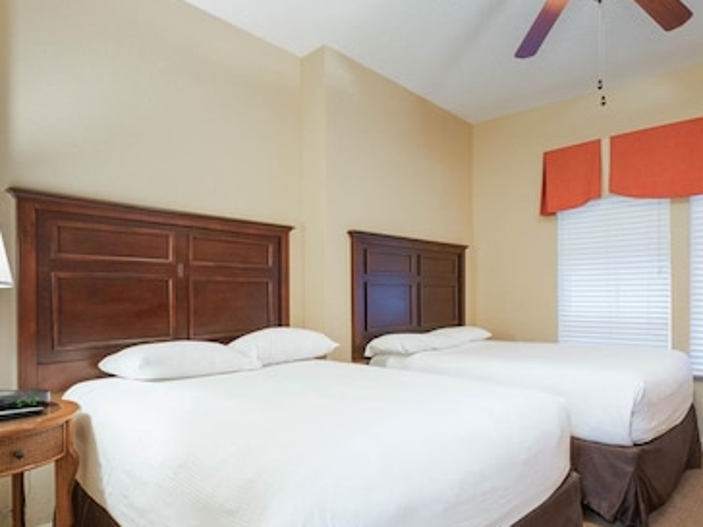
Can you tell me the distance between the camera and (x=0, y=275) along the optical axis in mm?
1847

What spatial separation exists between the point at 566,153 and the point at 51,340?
3.79 meters

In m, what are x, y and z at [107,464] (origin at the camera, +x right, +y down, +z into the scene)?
(-0.82, 0.70, 1.71)

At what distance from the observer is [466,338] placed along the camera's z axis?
3713 mm

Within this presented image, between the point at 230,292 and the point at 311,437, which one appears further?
the point at 230,292

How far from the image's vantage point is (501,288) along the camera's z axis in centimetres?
443

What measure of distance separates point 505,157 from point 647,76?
4.31 feet

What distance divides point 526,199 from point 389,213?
54.5 inches

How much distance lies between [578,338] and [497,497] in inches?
115

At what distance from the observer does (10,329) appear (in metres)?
2.34

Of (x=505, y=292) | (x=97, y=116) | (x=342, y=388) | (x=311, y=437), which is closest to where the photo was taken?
(x=311, y=437)

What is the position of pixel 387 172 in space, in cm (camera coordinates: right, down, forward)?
(32, -70, 388)

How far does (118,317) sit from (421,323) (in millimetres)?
2296

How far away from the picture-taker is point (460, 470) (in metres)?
1.26

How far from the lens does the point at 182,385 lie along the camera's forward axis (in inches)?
83.0

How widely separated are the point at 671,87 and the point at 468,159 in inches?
70.6

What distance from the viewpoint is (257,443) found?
4.12 feet

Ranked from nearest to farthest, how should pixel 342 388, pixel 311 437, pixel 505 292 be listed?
1. pixel 311 437
2. pixel 342 388
3. pixel 505 292

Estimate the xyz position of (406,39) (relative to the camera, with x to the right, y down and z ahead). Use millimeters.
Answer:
(405, -1473, 3339)

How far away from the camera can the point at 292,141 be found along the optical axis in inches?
140

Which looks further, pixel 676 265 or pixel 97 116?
pixel 676 265

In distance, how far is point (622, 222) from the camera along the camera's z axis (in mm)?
3647

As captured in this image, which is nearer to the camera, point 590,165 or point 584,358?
point 584,358
